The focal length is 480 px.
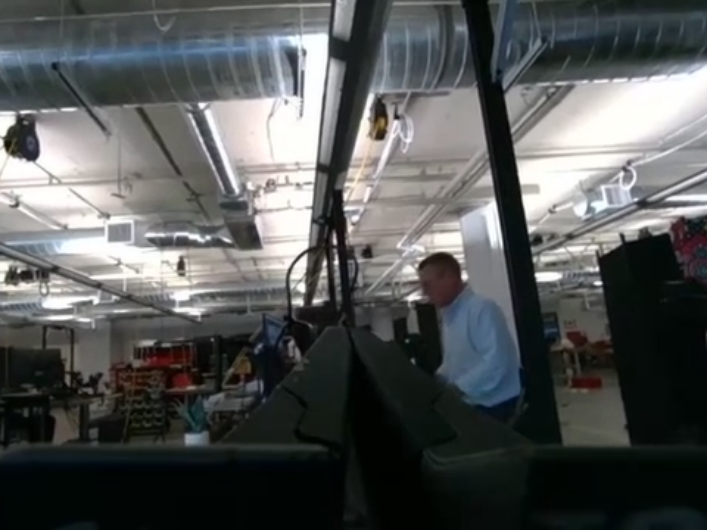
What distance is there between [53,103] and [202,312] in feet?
11.524

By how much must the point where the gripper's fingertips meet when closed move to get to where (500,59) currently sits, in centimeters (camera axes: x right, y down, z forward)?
(27.9, -41.5, 83.5)

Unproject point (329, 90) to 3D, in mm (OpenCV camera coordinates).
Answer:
(-115, -800, 2190)

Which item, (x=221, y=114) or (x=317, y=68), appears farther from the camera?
(x=221, y=114)

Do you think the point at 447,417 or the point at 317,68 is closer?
the point at 447,417

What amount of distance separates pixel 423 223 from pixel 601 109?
218.3cm

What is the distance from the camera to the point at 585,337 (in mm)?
5802

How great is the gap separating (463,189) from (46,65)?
146.19 inches

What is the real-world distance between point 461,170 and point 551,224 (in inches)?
69.03

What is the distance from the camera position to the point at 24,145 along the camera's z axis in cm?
320.6

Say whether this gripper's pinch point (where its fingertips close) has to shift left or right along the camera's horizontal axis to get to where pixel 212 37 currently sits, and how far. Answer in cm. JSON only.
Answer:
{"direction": "left", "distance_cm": 70.2}

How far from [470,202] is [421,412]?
17.574 feet

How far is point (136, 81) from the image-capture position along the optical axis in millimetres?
2384

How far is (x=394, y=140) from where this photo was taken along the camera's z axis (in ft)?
12.431

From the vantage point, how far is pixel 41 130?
131.75 inches

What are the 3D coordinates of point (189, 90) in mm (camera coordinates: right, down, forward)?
(-881, -935, 2487)

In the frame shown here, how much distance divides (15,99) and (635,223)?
19.310 feet

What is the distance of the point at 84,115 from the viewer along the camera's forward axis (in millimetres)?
3259

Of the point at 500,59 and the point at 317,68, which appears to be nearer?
the point at 500,59

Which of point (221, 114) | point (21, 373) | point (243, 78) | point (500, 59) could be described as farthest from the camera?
point (21, 373)

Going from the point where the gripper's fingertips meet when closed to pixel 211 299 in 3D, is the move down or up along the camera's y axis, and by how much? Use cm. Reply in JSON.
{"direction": "down", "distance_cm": 40.2}

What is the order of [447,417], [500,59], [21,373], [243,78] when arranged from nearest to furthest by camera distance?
[447,417]
[500,59]
[243,78]
[21,373]

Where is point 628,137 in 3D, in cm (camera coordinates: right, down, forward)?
(234.7, -109.4, 430.2)

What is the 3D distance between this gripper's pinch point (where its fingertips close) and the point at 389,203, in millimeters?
5086

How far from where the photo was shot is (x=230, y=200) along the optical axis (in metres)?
4.302

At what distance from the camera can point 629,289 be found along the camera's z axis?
276.5 centimetres

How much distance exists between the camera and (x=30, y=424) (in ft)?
15.167
